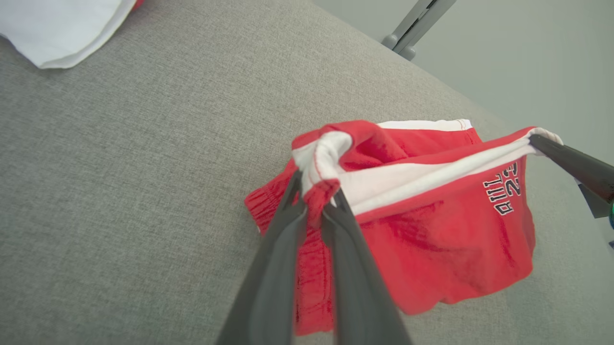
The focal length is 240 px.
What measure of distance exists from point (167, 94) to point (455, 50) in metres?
0.785

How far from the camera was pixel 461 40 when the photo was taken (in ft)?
2.105

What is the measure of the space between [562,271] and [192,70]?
1.623 ft

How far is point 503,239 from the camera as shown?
0.647 ft

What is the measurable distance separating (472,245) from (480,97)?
805 millimetres

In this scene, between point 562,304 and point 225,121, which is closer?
point 225,121

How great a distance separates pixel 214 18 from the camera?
0.711 feet

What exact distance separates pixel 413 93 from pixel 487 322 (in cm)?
26.4

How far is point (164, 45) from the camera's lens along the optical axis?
183mm

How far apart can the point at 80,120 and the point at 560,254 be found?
54.0 centimetres

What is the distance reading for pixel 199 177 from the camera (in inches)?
6.07

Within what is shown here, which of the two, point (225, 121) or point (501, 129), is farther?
point (501, 129)

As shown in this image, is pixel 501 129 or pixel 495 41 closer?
pixel 501 129

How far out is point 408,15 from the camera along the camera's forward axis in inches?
24.49

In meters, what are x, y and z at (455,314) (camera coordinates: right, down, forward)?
(0.126, 0.128, 0.193)

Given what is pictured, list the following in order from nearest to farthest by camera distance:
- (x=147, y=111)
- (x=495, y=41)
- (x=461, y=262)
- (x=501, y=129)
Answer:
1. (x=147, y=111)
2. (x=461, y=262)
3. (x=501, y=129)
4. (x=495, y=41)

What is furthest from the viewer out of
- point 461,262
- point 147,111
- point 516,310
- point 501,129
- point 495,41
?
point 495,41

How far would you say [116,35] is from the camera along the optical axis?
0.558 feet

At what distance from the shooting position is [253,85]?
0.201 meters

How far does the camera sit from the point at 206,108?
175 millimetres

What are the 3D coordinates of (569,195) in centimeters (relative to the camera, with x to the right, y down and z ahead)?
(48.9, 5.8, 41.2)

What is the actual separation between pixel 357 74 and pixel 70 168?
26.4 cm

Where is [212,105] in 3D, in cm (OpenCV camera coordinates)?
(-7.2, -4.5, 17.8)
